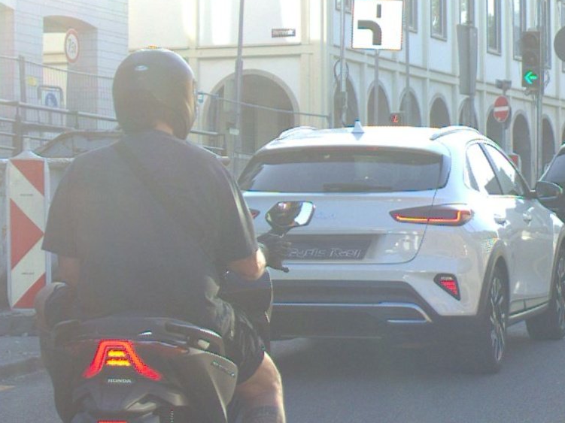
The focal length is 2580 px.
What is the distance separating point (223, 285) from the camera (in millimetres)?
7866

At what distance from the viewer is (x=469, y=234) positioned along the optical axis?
48.4 feet

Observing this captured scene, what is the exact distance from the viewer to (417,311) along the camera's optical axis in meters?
14.6

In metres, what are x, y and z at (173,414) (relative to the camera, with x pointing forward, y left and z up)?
(7.37, 0.31, -0.57)

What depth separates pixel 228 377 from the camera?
7517 millimetres

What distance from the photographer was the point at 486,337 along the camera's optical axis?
1479 cm

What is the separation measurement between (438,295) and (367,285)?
1.35 ft

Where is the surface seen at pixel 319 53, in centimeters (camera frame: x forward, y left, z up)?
(5948, -85, 363)

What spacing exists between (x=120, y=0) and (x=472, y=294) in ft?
106

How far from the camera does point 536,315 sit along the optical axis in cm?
1606

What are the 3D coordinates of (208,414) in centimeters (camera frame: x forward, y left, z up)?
(759, 22, -59)

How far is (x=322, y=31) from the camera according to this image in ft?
195

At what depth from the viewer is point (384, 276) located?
14665 millimetres

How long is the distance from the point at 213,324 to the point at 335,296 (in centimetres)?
705

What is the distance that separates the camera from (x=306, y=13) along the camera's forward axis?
59.6m
